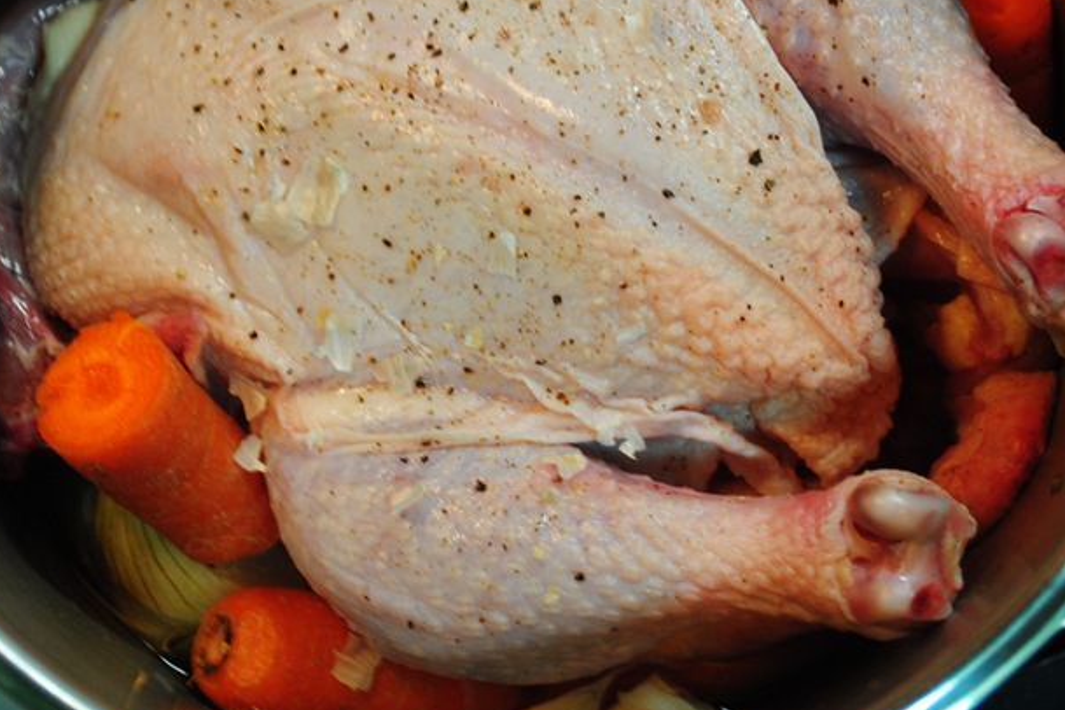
Can you estimate how wide the whole carrot piece at (154, 441) actually is?
A: 5.2 centimeters B: 2.4 centimeters
B: 2.4 centimeters
